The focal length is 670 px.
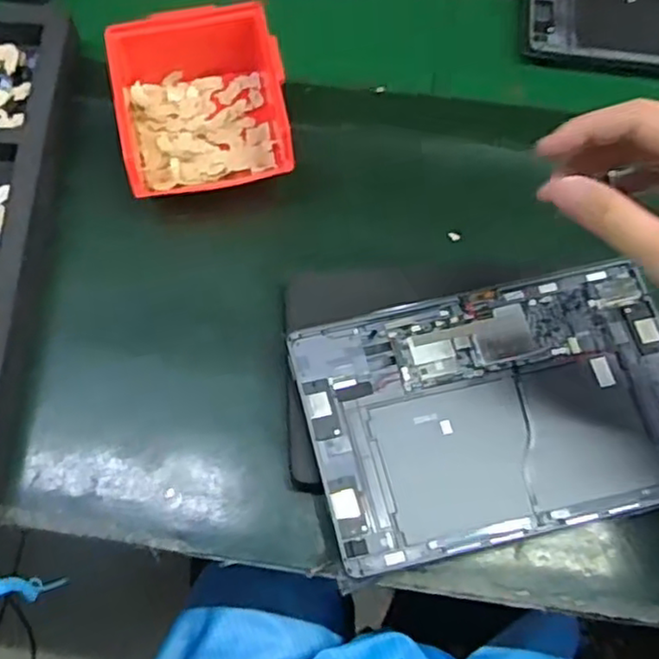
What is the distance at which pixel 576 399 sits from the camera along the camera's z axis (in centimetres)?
46.5

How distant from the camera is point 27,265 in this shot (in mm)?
475

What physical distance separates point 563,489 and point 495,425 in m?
0.06

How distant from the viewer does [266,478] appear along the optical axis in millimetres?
454

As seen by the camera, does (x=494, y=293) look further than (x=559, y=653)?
No

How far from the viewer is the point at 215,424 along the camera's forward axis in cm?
47.5

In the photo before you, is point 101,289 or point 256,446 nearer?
point 256,446

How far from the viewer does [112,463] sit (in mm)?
458

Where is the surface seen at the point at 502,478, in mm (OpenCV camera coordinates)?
(111, 97, 440)

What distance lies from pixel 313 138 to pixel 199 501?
0.31 meters

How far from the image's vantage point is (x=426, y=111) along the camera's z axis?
23.65 inches

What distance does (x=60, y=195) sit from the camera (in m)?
0.53

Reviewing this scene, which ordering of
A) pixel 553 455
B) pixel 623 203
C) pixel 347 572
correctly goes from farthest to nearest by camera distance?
1. pixel 553 455
2. pixel 347 572
3. pixel 623 203

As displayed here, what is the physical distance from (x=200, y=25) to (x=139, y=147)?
0.10 metres

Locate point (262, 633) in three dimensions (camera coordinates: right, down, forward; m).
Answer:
(-0.056, 0.252, 0.539)

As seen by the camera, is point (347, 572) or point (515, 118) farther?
point (515, 118)

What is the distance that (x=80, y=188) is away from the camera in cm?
54.2

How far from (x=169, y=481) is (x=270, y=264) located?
0.591 ft

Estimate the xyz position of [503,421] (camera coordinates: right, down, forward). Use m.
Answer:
(0.115, 0.062, 0.454)

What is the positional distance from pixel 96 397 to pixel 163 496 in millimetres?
91

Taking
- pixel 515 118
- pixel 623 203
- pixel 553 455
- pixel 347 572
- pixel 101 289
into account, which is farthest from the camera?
pixel 515 118

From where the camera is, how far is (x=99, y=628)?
1069 millimetres

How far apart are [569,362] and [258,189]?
10.80 inches
